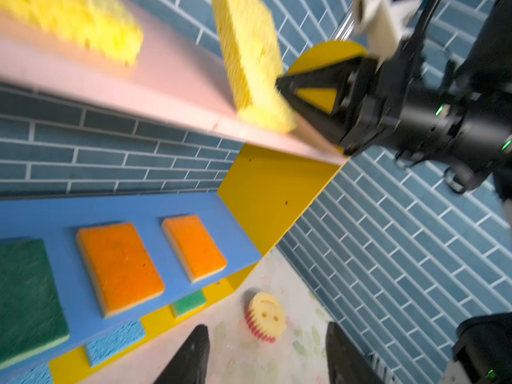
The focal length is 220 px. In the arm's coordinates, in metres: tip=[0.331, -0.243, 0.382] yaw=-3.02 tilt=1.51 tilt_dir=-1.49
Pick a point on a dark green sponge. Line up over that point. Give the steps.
Dark green sponge: at (4, 296)
Going straight down, the gripper lands: below the image
Gap right in the image: about -0.157 m
Gap up in the image: about 0.088 m
Image right, in the arm's axes = (cos(yaw), sin(yaw)) = (cos(-3.02), sin(-3.02)) = (-0.993, -0.121)
Image up, in the arm's axes = (-sin(yaw), cos(yaw)) = (0.121, -0.993)
Move = gap right * image right + gap up * image up = -0.157 * (-0.993, -0.121) + 0.088 * (0.121, -0.993) = (0.167, -0.068) m
Goal = tip + move = (0.331, -0.243) + (0.167, -0.068) = (0.498, -0.311) m
Length of the move = sqrt(0.167^2 + (-0.068)^2) = 0.180 m
Already lined up (within 0.02 m)? 0.180 >= 0.02, so no
